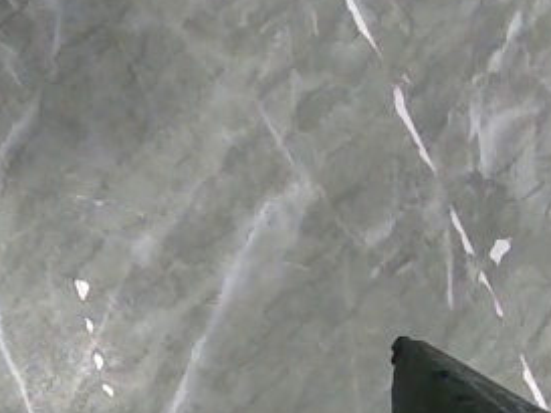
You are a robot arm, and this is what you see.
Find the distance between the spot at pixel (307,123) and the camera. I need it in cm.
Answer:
23.8 cm
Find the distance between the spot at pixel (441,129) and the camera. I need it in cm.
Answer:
25.6 cm
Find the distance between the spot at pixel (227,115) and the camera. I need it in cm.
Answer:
22.8 cm
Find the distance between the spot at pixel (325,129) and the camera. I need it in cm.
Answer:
24.0 cm
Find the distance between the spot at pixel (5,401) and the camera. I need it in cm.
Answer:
21.8 cm
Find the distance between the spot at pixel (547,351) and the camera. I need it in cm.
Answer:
28.9 cm
